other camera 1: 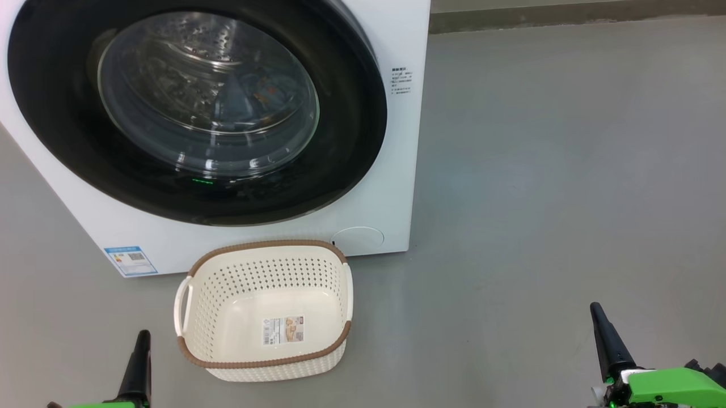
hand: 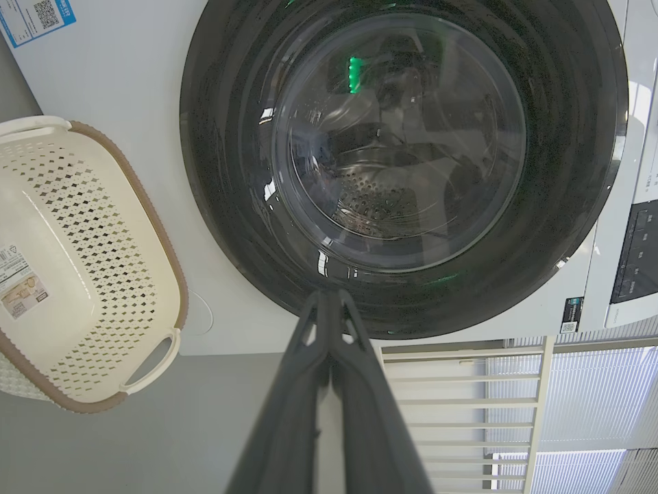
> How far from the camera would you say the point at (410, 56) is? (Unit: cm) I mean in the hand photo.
Approximately 34.6 cm
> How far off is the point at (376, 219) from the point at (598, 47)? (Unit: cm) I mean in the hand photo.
Approximately 27.9 cm
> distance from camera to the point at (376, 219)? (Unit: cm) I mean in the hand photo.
Approximately 44.4 cm
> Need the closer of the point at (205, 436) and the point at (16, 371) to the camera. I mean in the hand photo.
The point at (16, 371)
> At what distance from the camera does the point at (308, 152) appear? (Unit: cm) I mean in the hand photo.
Approximately 42.1 cm
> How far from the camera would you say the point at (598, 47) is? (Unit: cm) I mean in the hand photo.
Approximately 26.8 cm
